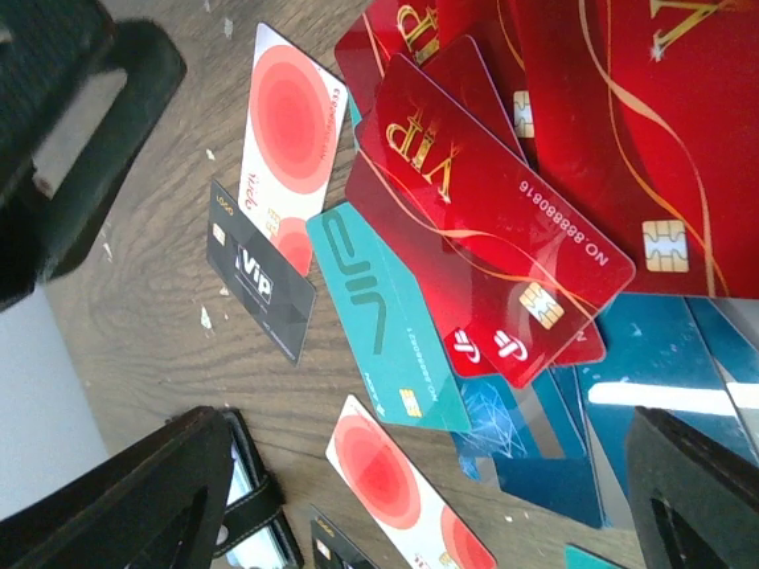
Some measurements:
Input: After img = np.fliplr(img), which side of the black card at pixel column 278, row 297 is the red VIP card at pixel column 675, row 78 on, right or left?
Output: left
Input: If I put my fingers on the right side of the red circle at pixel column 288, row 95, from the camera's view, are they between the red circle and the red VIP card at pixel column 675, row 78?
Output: yes
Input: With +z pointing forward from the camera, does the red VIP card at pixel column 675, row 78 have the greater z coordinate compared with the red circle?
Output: no
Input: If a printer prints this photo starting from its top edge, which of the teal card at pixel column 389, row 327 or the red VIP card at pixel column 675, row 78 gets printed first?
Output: the red VIP card
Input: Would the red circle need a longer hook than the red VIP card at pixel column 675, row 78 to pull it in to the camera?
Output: yes
